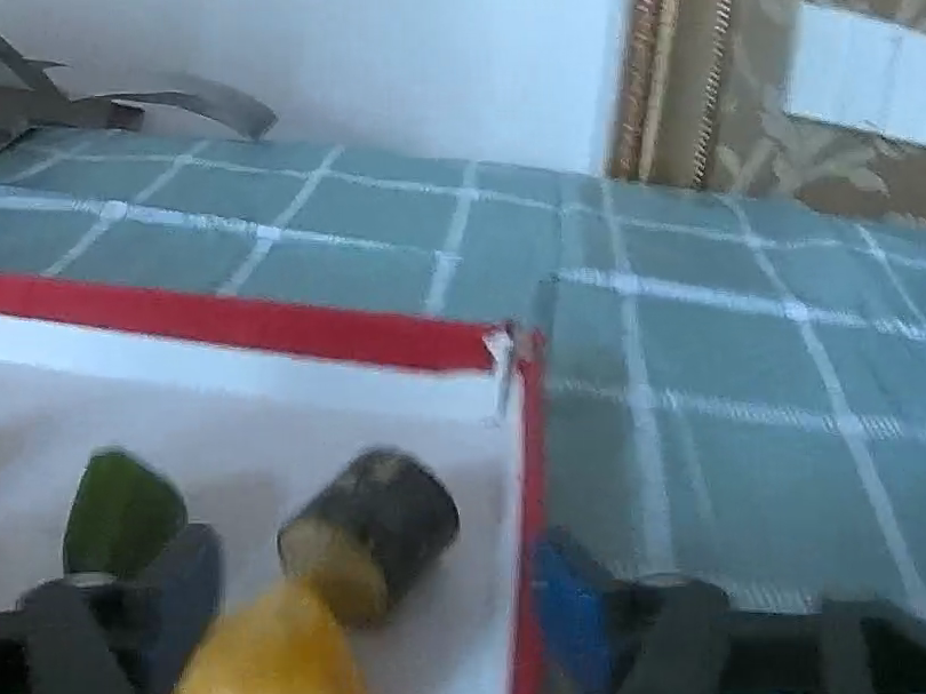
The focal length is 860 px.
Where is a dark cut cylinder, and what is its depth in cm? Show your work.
Pixel: (374, 536)
Edges: (322, 490), (421, 578)
Span in the image = sqrt((421 - 322)^2 + (578 - 490)^2) = 132 px
Physical span: about 3.2 cm
Distance = focal length * physical span / span in the image = 860 * 3.2 / 132 = 20.8 cm
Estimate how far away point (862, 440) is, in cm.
29.6
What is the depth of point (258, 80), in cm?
73.2
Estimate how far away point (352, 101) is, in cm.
72.9
